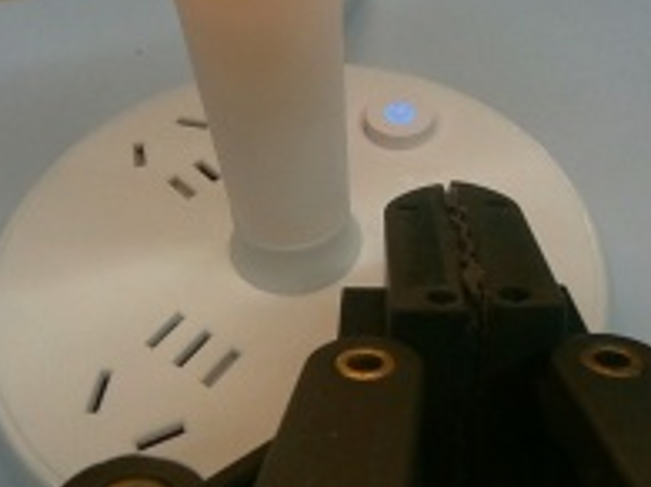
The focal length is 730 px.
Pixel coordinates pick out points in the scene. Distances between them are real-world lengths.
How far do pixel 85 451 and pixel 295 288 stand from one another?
0.140 ft

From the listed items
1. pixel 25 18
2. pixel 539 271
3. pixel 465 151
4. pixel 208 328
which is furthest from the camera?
pixel 25 18

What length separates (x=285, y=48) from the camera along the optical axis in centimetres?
9.5

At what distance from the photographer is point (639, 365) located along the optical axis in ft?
0.230

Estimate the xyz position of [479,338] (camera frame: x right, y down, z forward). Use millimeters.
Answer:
(16, 10, 76)

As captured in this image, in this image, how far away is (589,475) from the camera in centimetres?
6.1

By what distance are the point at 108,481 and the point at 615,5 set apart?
233 mm

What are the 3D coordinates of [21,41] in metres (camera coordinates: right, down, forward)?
(-0.098, -0.066, 0.241)

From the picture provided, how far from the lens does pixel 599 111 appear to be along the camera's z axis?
203 mm

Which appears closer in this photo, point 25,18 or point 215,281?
point 215,281

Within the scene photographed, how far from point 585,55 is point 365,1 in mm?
76

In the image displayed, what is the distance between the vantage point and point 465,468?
0.081 m

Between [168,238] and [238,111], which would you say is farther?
[168,238]

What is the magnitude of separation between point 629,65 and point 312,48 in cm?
15.4

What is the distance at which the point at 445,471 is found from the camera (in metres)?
0.081

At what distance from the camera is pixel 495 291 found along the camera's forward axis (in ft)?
0.252

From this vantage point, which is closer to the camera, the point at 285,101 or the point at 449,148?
the point at 285,101

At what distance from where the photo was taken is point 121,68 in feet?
0.745

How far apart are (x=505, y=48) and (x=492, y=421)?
6.77 inches

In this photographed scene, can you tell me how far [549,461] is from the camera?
7.6 centimetres

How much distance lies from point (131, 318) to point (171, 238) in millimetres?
19

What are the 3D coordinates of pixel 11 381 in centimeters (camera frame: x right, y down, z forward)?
(-5.2, 2.3, 12.5)

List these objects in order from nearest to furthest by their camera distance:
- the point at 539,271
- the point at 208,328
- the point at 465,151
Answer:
the point at 539,271 → the point at 208,328 → the point at 465,151
